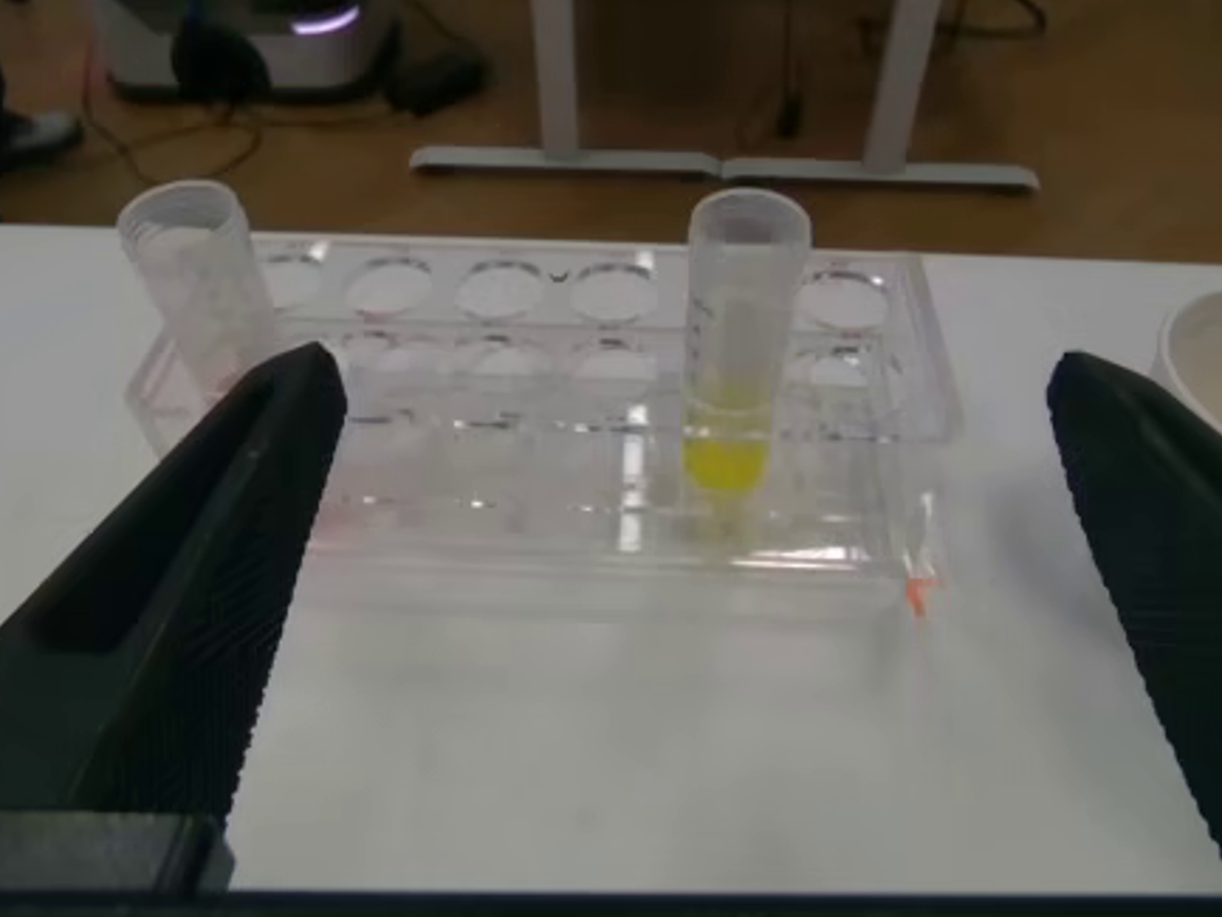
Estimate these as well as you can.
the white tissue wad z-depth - Not in this picture
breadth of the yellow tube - 2.6 cm
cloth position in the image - Not in view
